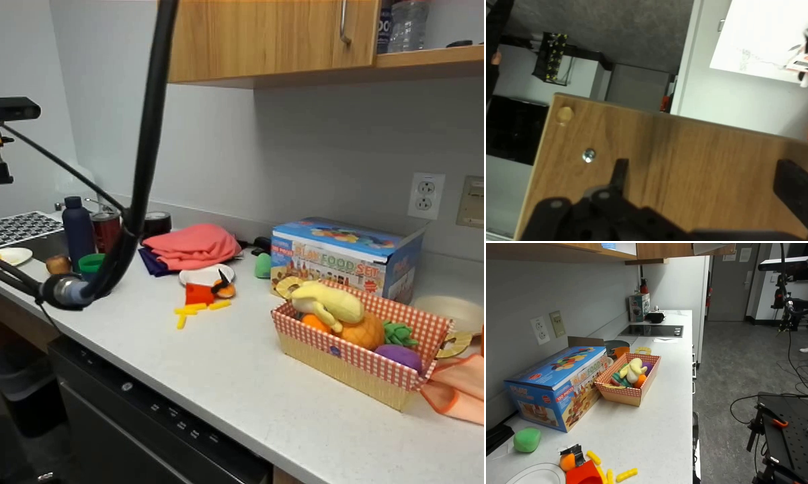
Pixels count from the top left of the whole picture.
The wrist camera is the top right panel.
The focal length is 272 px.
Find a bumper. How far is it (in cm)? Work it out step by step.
Location: (565, 115)
Edge pixels: (558, 123), (570, 107)
Size in pixels = sqrt((570 - 558)**2 + (123 - 107)**2) = 20 px
True size ~ 1.3 cm
Distance from the camera = focal length * true size / size in pixels = 272 * 1.3 / 20 = 17.7 cm
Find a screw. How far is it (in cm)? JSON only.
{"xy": [589, 155], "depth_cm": 18.3}
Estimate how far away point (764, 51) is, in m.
1.164
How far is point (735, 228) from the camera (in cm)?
17.2
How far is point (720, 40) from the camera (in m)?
1.157
